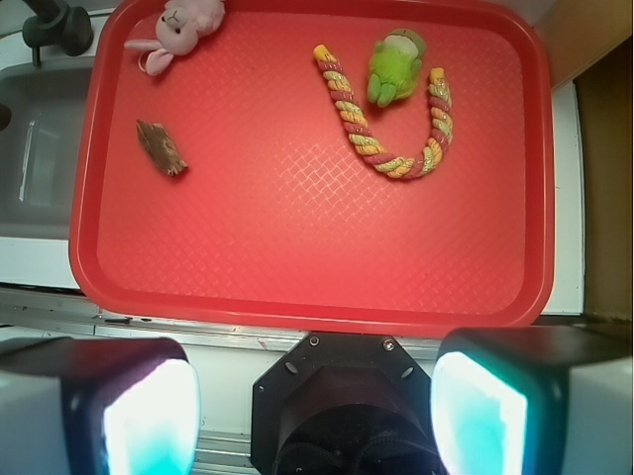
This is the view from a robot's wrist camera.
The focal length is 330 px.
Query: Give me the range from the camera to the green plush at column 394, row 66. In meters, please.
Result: Along the camera's viewing axis, the green plush at column 394, row 66 is 0.258 meters out.
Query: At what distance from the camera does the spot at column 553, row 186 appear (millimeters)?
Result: The spot at column 553, row 186 appears at a camera distance of 263 millimeters.
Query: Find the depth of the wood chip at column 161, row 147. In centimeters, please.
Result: The depth of the wood chip at column 161, row 147 is 27.3 centimeters.
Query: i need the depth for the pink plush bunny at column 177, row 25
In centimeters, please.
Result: The estimated depth of the pink plush bunny at column 177, row 25 from the camera is 26.8 centimeters.
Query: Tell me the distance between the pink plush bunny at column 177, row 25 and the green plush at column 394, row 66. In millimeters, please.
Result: From the pink plush bunny at column 177, row 25 to the green plush at column 394, row 66 it is 187 millimeters.
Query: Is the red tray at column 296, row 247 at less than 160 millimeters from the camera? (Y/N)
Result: N
